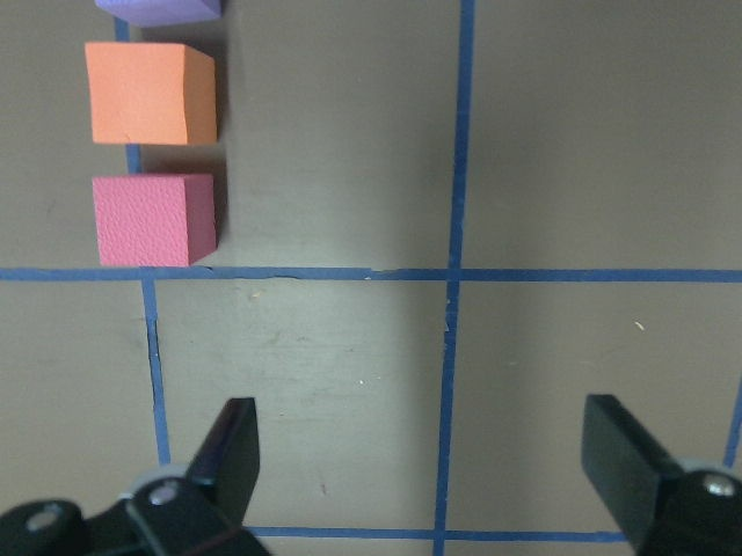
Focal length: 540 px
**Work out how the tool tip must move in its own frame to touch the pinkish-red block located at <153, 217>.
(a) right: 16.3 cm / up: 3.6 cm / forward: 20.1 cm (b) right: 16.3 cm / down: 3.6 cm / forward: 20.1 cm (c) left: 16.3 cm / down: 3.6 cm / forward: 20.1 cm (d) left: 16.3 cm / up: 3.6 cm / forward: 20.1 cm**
d

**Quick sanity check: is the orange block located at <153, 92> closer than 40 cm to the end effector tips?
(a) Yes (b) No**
a

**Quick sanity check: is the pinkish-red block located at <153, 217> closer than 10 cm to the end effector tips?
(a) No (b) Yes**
a

